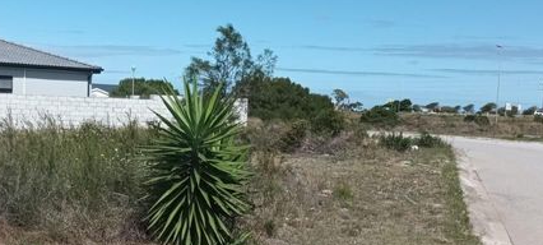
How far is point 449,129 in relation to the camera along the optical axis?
5727 cm

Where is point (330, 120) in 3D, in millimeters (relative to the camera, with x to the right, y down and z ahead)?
(2045, -58, 28947)

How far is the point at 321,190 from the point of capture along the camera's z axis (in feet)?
46.9

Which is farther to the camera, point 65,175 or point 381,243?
point 381,243

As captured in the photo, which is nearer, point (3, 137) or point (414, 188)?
point (3, 137)

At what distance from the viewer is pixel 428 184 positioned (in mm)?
16663

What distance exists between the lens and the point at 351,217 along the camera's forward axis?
1174 cm

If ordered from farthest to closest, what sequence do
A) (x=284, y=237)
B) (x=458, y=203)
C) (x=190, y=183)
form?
(x=458, y=203) > (x=284, y=237) > (x=190, y=183)

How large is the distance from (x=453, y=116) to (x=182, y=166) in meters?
70.5

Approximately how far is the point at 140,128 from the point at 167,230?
8.38ft

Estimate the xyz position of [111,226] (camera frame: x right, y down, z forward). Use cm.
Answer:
(-157, 102, 794)

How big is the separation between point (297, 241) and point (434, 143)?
69.0ft

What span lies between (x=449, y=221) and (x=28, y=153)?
242 inches

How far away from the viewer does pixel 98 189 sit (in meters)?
8.32

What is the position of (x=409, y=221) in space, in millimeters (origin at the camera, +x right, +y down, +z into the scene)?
(1935, 1394, 11727)

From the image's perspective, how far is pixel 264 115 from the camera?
3910 centimetres

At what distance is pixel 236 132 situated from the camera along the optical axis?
818 centimetres

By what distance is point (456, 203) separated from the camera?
13.8 m

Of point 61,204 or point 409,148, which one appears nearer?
point 61,204

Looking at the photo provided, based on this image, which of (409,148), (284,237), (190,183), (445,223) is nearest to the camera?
(190,183)

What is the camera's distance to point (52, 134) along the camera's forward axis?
925cm

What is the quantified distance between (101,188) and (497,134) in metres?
45.8

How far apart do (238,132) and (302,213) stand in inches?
143
